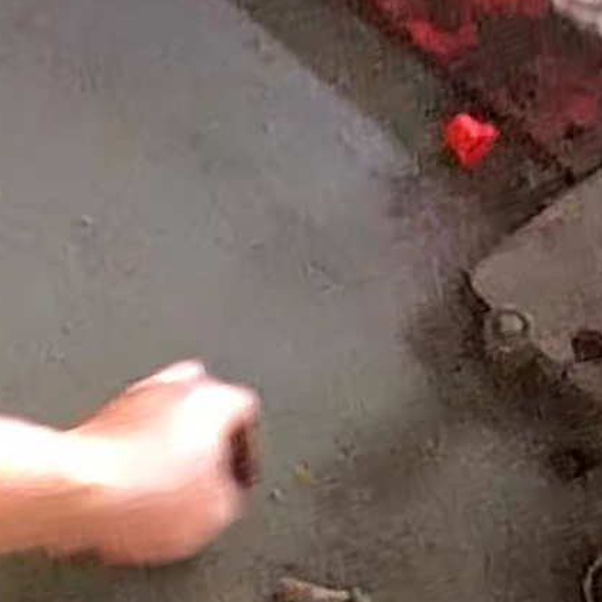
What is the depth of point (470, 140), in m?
0.65
